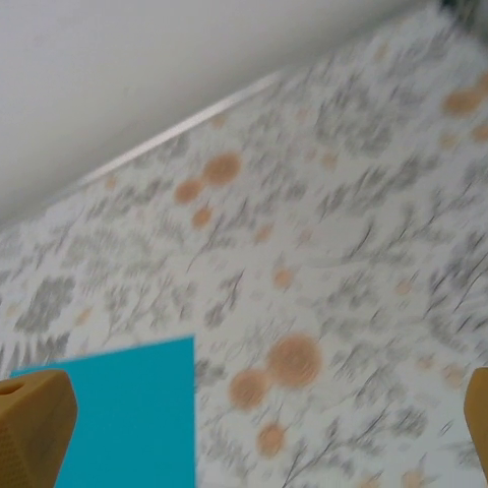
Q1. How far forward along the tool axis does the blue paper located at [132, 439] sit relative to the gripper's fingertips? Reply in plain English.
A1. Roughly 14.0 centimeters.

Q2. If you want to line up with the blue paper located at [132, 439], is it a left or a right move? Reply in plain English.
A2. Should be left.

Q3. Say whether I should move up or down, in my camera's view, to point at the blue paper located at [132, 439]. Reply in plain English.
A3. I'd say down.

